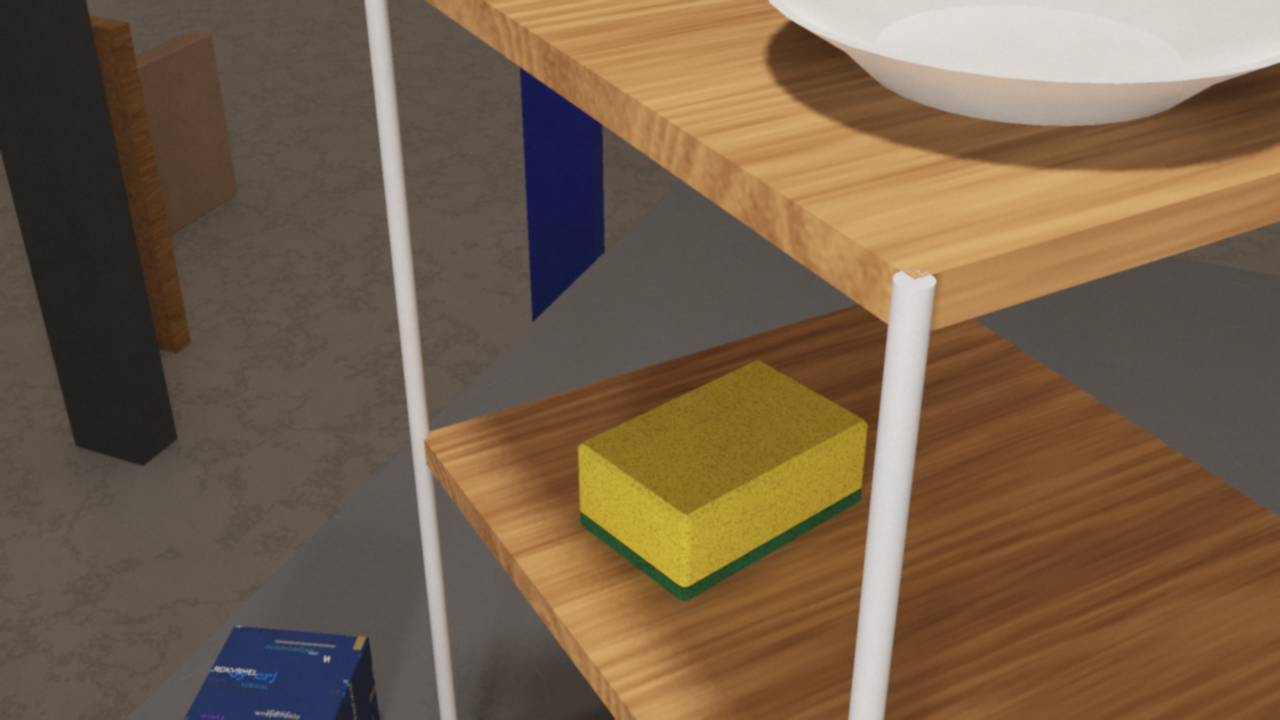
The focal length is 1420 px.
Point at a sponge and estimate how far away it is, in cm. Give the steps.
Location: (720, 477)
Endpoints: (602, 540), (837, 405)
Size in the image = sqrt((837 - 602)^2 + (540 - 405)^2) = 271 px
Real size ≈ 10.9 cm
Distance from the camera = focal length * real size / size in the image = 1420 * 10.9 / 271 = 57.1 cm
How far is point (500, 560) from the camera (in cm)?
57.4
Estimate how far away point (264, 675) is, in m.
0.735
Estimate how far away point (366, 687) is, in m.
0.763
